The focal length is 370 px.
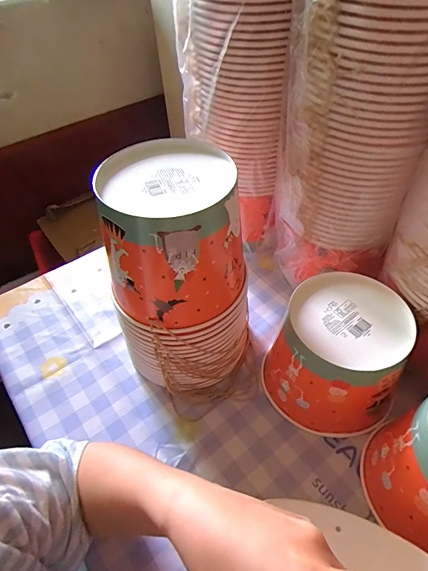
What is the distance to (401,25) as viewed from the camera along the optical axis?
289mm

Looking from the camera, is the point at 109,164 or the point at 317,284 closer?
the point at 109,164

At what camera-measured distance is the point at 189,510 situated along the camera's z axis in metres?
0.211

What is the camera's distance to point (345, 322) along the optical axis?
406mm

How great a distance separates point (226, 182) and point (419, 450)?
0.956 ft

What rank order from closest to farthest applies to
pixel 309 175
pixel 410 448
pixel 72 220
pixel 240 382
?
pixel 410 448 < pixel 309 175 < pixel 240 382 < pixel 72 220

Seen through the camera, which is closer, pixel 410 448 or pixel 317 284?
pixel 410 448

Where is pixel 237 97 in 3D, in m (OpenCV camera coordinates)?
(0.028, -0.228, 0.451)

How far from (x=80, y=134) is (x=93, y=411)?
2.545ft

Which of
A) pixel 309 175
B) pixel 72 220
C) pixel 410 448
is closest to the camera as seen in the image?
pixel 410 448

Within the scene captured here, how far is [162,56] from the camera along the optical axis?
966 mm

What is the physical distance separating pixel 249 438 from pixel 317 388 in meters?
0.113

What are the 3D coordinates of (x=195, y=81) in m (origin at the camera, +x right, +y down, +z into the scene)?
(-0.024, -0.266, 0.485)

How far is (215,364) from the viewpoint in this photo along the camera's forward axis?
45.9 cm

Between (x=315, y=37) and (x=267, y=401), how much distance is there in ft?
1.303

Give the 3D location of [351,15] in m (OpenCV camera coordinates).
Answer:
(0.114, -0.223, 0.308)

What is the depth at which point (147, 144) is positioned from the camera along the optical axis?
37.7 centimetres

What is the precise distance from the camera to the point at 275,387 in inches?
18.01

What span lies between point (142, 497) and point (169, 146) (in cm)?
31.1

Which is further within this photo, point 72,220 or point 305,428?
point 72,220

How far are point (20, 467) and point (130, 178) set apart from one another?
27.0 centimetres

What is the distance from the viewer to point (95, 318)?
1.874 feet

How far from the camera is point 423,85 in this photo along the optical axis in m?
0.317
